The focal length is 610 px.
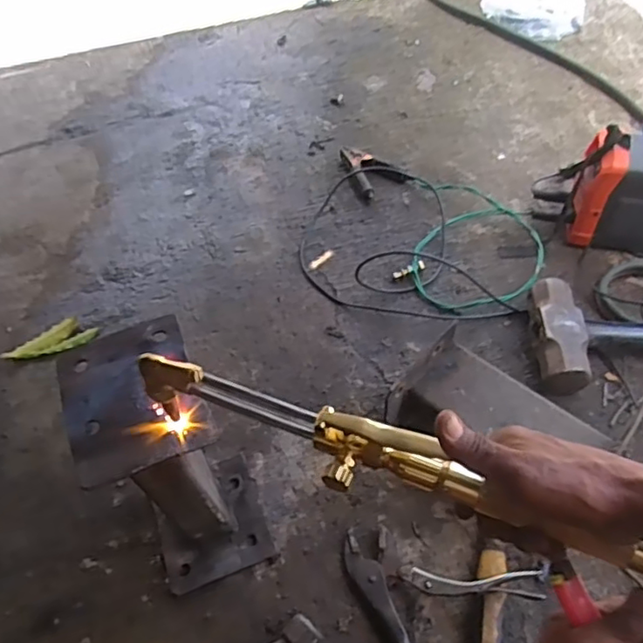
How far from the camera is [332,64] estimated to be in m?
1.307

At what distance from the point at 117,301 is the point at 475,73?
83.7 centimetres

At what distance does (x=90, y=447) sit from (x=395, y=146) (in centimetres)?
81.2

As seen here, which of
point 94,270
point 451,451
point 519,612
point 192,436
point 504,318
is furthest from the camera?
point 94,270

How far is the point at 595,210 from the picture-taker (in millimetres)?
898

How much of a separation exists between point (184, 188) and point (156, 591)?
695 millimetres

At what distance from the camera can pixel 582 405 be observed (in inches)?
31.22

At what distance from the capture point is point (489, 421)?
0.691 meters

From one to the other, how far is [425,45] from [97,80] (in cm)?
71.0

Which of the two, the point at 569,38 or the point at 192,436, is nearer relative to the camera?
the point at 192,436

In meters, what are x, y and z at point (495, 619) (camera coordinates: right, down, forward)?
(0.181, 0.309, 0.615)

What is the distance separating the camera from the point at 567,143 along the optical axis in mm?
1112

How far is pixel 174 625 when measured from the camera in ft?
2.206

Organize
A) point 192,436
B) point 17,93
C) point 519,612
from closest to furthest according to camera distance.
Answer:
point 192,436 → point 519,612 → point 17,93

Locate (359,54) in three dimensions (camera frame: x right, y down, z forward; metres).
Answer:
(0.081, -0.574, 1.325)

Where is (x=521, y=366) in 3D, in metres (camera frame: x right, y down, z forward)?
(0.279, 0.064, 0.839)

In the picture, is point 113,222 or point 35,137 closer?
point 113,222

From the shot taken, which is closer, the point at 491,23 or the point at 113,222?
the point at 113,222

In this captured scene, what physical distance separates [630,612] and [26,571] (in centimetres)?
65.0

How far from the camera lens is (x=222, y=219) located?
1.070m

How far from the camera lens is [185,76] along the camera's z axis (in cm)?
132.4

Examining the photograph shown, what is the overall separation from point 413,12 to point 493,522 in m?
1.305

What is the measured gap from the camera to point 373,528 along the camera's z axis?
71.2 centimetres
